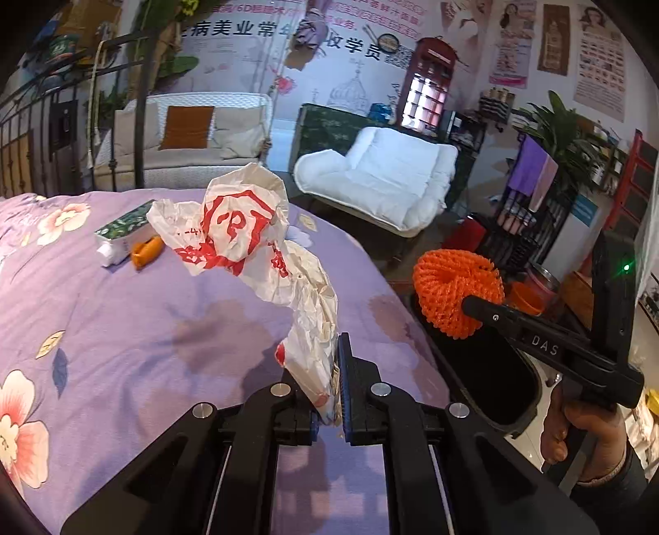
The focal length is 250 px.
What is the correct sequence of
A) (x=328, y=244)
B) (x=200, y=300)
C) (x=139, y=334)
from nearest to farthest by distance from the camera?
1. (x=139, y=334)
2. (x=200, y=300)
3. (x=328, y=244)

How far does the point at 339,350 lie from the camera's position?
4.00 inches

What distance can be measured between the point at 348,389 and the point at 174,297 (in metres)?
0.25

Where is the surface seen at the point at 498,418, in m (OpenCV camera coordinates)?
(0.324, 0.275, 0.350)

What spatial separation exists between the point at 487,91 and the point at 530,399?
10.437ft

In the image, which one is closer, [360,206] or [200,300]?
[200,300]

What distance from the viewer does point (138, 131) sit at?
21.85 inches

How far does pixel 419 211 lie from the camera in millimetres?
1076

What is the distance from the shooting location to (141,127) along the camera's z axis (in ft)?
1.83

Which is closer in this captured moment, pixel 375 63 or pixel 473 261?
pixel 473 261

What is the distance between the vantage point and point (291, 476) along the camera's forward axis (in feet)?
0.43

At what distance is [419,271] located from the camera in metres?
0.23

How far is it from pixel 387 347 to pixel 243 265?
0.658 feet

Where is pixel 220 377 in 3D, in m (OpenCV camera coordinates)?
(-0.093, 0.086, 0.188)

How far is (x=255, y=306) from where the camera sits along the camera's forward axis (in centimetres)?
27.2

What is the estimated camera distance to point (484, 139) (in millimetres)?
2198

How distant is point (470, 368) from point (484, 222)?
1379mm

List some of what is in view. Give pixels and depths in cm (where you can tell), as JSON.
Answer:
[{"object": "crumpled white paper bag", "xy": [246, 234], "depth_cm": 8.5}, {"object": "small orange wrapper", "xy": [146, 250], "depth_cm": 27.0}, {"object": "black bin", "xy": [486, 370], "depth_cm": 41.3}, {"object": "net", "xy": [457, 288]}, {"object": "purple flowered bedspread", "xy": [102, 329]}, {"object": "green-and-white box", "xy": [121, 234], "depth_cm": 25.2}]
